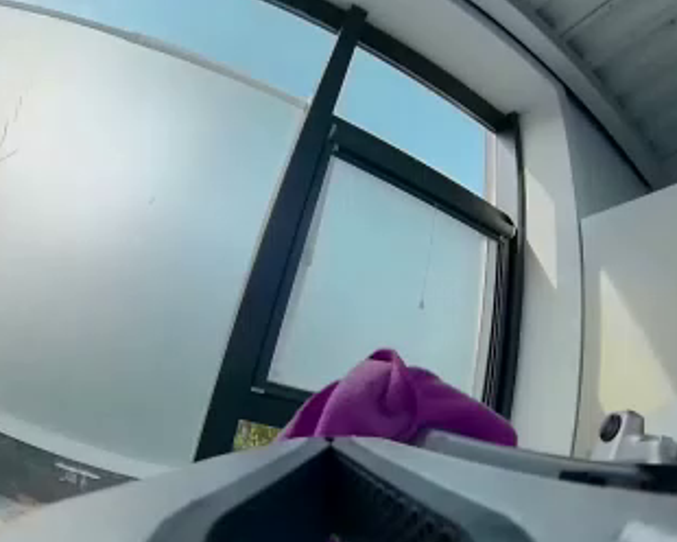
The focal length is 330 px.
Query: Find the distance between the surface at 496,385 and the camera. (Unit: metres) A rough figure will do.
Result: 1.09
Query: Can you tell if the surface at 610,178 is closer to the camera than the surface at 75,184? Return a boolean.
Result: false
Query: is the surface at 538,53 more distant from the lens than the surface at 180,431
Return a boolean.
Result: true
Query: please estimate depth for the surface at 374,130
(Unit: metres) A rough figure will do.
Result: 1.15
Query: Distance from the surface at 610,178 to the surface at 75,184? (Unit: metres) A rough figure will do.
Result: 2.12
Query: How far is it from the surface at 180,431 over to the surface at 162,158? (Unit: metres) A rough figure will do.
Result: 0.70
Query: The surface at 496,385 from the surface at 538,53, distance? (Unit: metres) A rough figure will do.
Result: 1.45
